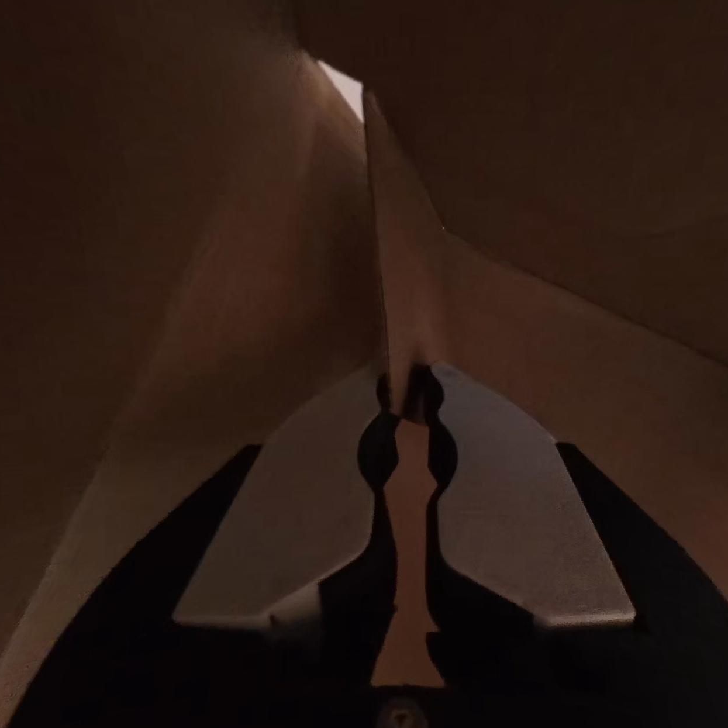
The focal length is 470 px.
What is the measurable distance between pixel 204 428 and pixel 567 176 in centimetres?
11.5

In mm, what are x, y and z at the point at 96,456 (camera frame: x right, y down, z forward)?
(-63, 23, 121)

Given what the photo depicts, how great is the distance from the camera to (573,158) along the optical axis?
0.299 feet

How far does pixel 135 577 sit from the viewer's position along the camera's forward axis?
72mm

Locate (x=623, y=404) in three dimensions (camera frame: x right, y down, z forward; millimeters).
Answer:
(101, 16, 169)

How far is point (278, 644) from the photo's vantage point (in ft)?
0.202

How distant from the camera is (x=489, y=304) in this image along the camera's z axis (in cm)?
18.7

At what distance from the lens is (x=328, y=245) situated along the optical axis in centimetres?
15.0

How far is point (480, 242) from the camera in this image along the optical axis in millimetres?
177

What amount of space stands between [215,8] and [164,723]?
9.3 cm

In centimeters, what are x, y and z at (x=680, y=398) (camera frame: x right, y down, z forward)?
(11.8, 1.3, 16.0)

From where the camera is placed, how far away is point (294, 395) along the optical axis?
16.6cm

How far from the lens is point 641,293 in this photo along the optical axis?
5.46 inches

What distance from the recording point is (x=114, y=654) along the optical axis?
0.202 ft
